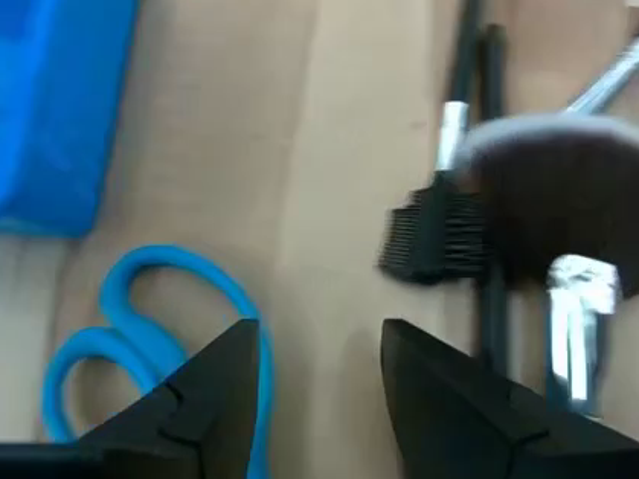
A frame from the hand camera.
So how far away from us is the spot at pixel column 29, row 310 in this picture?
around 12.5 cm
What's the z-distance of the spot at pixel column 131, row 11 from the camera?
around 14.2 cm
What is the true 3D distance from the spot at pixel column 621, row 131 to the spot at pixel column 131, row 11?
around 13.6 cm
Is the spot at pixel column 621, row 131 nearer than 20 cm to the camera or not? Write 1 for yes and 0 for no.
1
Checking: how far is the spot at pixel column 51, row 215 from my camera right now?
around 10.5 cm
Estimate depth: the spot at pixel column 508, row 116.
around 14.0 cm
